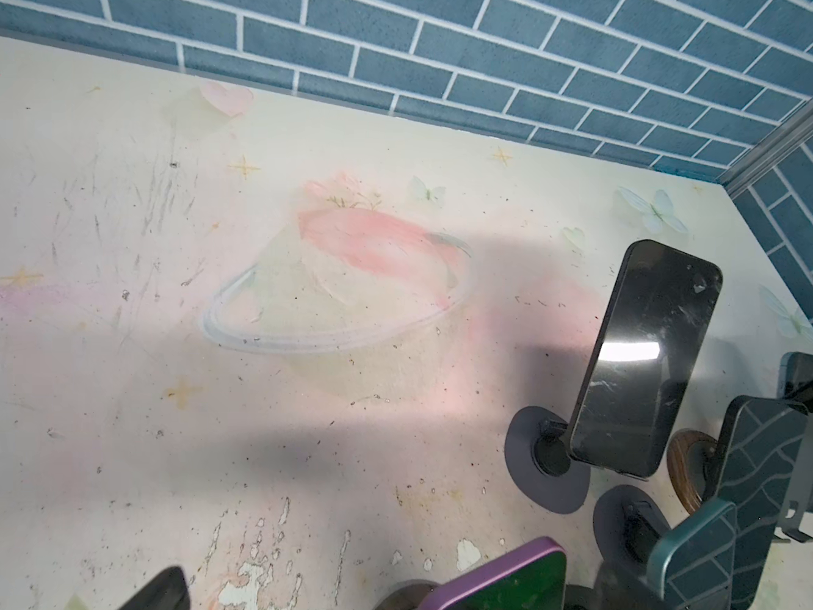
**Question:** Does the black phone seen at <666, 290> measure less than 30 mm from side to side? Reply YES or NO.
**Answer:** NO

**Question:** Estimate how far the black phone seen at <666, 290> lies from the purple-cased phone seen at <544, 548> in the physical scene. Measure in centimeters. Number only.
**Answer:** 20

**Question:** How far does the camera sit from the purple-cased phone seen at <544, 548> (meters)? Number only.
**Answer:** 0.17

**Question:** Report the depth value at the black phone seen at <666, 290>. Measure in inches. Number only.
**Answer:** 11

